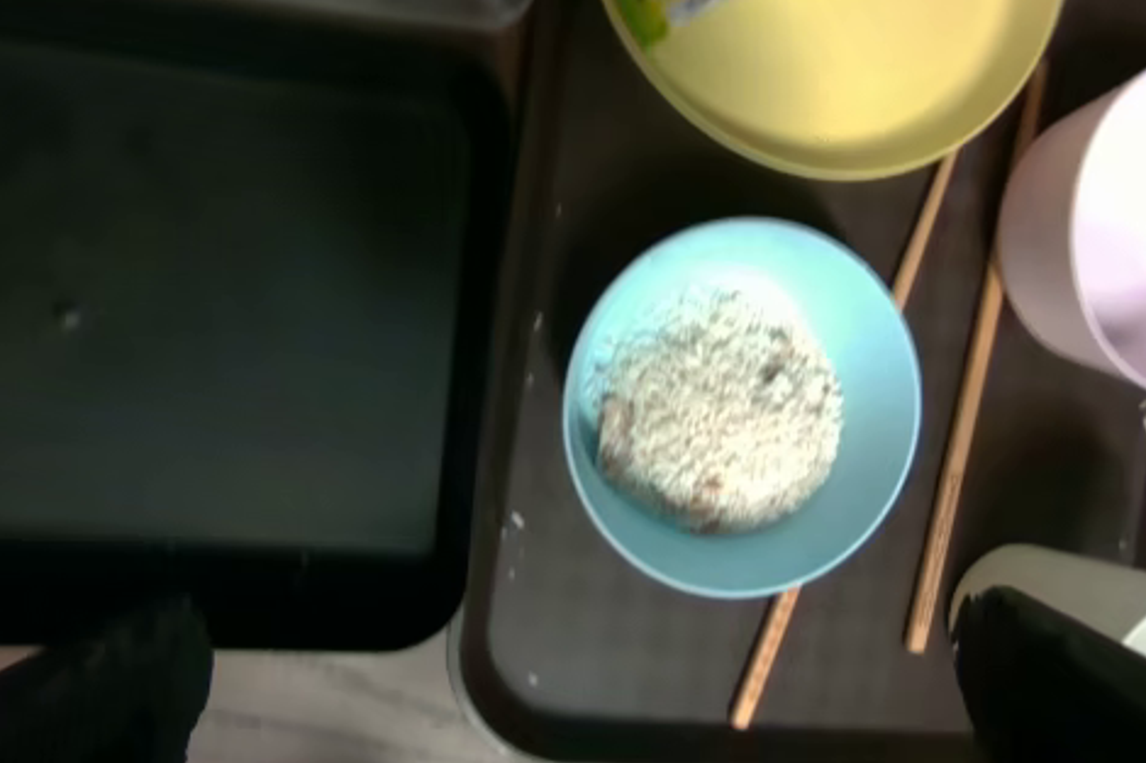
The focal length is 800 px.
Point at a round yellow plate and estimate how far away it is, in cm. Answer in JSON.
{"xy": [847, 69], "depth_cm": 29.5}
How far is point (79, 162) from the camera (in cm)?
25.0
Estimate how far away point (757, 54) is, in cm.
28.8
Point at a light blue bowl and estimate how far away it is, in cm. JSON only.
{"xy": [744, 252], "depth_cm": 26.8}
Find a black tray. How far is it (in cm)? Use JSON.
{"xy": [152, 193], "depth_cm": 25.5}
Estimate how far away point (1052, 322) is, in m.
0.288
